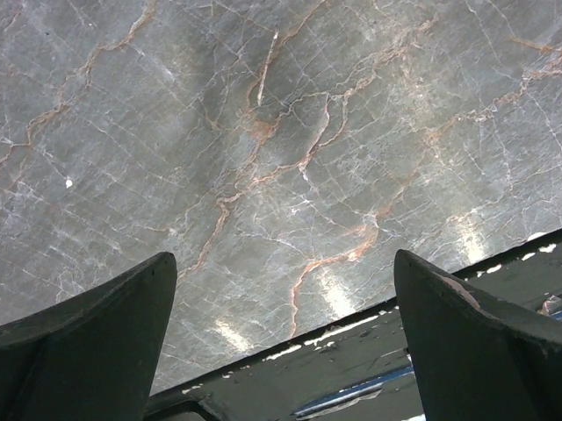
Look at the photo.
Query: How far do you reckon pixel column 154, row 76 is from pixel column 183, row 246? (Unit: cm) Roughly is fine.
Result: Approx. 9cm.
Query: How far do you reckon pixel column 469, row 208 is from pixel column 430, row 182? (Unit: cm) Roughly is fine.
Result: Approx. 3cm.
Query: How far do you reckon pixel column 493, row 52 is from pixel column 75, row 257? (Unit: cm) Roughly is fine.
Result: Approx. 25cm.
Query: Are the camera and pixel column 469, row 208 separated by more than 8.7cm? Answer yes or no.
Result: Yes.
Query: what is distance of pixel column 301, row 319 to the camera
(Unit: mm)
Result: Approx. 250mm.
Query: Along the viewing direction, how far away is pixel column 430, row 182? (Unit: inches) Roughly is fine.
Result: Approx. 8in.
